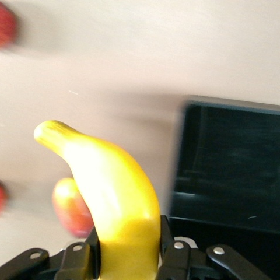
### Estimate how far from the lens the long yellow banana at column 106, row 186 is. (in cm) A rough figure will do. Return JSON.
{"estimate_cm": 12}

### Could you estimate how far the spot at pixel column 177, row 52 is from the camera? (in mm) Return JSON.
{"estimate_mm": 308}

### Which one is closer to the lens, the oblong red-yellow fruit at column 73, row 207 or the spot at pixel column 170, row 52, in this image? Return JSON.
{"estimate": "spot at pixel column 170, row 52"}

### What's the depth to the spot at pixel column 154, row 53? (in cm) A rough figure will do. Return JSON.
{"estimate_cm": 31}

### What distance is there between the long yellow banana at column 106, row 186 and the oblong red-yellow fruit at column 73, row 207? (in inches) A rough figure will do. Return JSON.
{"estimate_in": 11}

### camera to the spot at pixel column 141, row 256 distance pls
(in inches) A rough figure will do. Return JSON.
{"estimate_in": 5}

